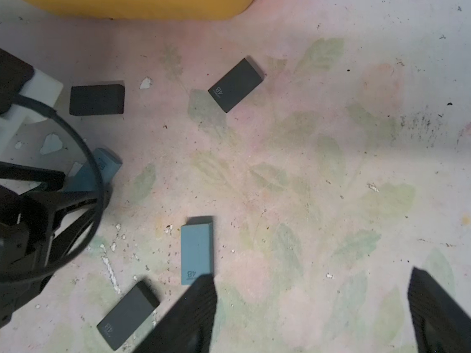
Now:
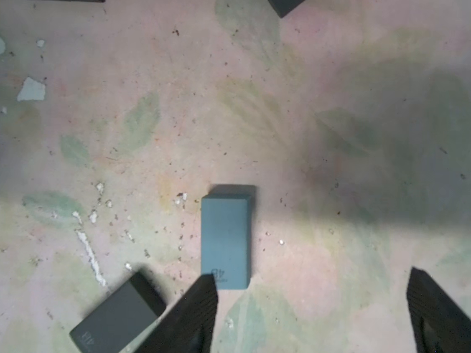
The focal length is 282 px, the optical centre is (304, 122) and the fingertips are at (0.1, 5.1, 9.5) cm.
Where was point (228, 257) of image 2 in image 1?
[198, 263]
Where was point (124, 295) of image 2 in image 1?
[133, 295]
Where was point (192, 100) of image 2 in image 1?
[175, 165]
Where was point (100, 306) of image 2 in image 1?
[115, 306]
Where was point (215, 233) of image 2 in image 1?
[189, 248]
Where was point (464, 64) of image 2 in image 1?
[335, 129]
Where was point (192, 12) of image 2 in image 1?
[174, 114]
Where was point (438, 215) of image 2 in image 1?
[329, 223]
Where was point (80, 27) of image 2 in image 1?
[108, 129]
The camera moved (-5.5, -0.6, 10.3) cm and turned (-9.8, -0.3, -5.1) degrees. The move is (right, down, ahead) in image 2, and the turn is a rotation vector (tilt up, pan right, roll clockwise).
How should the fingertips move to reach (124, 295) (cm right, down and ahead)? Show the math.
Same point in image 1: (133, 295)
Lens distortion: small
Corrected for the turn = (133, 295) rotated by (9.8, 0.3, 5.1) degrees = (137, 220)
Shift in y = 220 − 295 = -75 px
Pixels from centre = 220 − 122 = 98 px
Depth = (focal length × move down − pixels from centre × move ahead) ÷ shift = (282 × (-0.6) − 98 × 10.3) ÷ (-75) = (-169.2 − 1009.4) ÷ (-75) = -1178.6 ÷ (-75) = 15.7 cm
Right of the camera ≈ -10.1 cm
Down from the camera ≈ 9.0 cm
Offset = (right, down, depth) − fingertips = (-10.1, 9.0, 15.7) − (0.1, 5.1, 9.5) = (-10.2, 3.9, 6.2) cm
Would the fingertips close on that exact spot? no
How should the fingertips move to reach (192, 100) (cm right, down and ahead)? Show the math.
Same point in image 1: (175, 165)
Lens distortion: small
Corrected for the turn = (175, 165) rotated by (9.8, 0.3, 5.1) degrees = (177, 105)
Shift in x = 177 − 192 = -15 px
Pixels from centre = 177 − 304 = -127 px
Depth = (focal length × move right − pixels from centre × move ahead) ÷ shift = (282 × (-5.5) − (-127) × 10.3) ÷ (-15) = (-1551 − (-1308.1)) ÷ (-15) = -242.9 ÷ (-15) = 16.2 cm
Right of the camera = (x − centre x) × depth ÷ focal length = (192 − 304) × 16.2 ÷ 282 = -6.4 cm
Down from the camera = (y − centre y) × depth ÷ focal length = (100 − 122) × 16.2 ÷ 282 = -1.3 cm
Offset = (right, down, depth) − fingertips = (-6.4, -1.3, 16.2) − (0.1, 5.1, 9.5) = (-6.5, -6.4, 6.7) cm
Would the fingertips close on that exact spot? no
